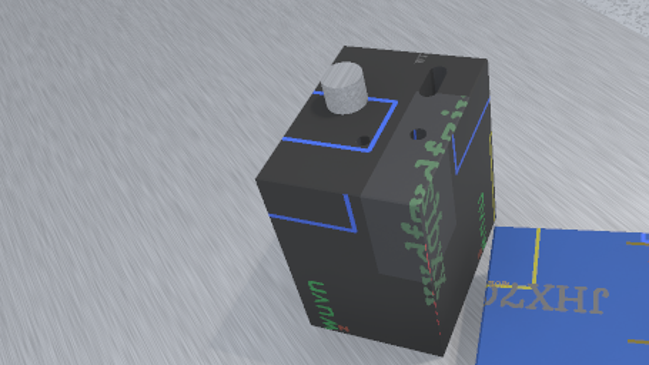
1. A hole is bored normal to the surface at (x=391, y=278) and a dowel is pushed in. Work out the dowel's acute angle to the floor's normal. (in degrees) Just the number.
90
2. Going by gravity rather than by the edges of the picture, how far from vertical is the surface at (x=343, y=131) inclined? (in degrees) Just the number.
90
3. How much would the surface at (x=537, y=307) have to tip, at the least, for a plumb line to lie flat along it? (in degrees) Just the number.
90
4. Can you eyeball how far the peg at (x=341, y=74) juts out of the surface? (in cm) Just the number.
1
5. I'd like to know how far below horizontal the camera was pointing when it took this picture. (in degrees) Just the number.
42
